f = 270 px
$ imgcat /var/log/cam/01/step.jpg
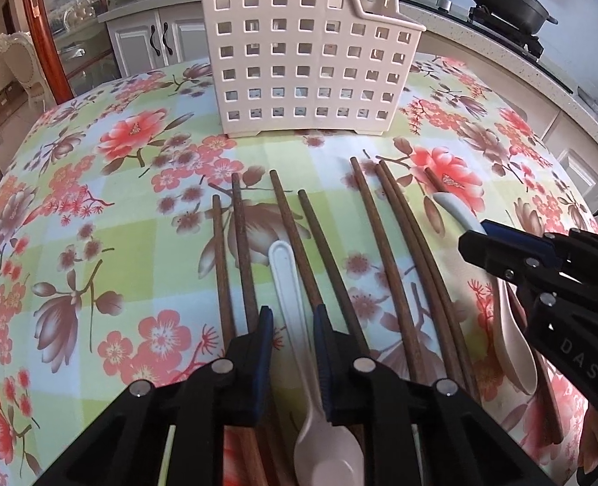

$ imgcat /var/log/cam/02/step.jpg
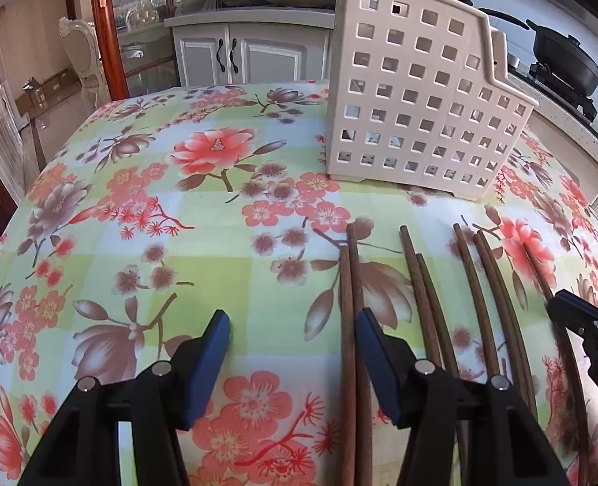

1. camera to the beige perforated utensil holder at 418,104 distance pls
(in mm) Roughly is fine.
137 mm
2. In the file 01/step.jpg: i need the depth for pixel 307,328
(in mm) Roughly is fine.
129 mm
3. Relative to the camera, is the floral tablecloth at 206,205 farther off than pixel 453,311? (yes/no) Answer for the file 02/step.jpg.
Yes
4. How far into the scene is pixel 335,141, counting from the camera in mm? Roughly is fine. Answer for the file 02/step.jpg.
167 mm
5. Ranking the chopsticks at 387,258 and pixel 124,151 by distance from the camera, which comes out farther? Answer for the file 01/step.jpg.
Pixel 124,151
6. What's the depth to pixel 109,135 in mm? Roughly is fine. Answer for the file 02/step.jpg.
241 mm
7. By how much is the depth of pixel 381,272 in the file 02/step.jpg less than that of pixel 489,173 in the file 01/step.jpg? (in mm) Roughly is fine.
58 mm
